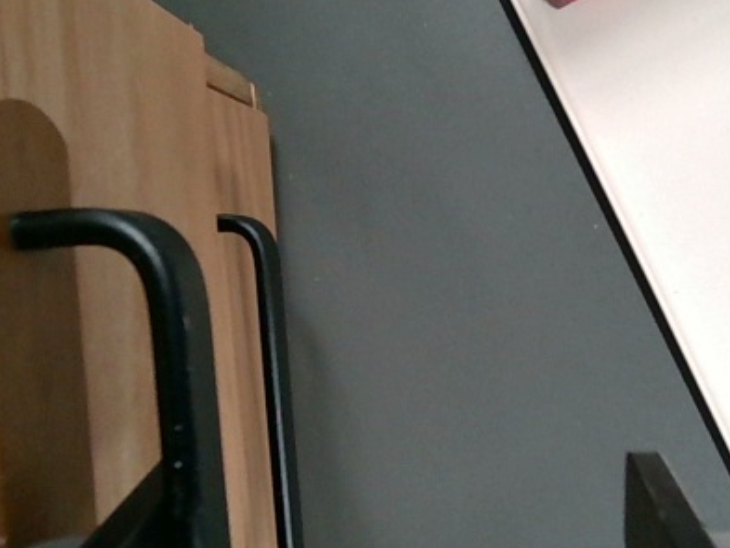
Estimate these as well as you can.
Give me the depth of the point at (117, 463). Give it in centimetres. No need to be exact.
Approximately 19 cm
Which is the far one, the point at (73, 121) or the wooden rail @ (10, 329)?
The point at (73, 121)
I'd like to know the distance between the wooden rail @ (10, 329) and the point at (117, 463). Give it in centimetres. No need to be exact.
Approximately 5 cm
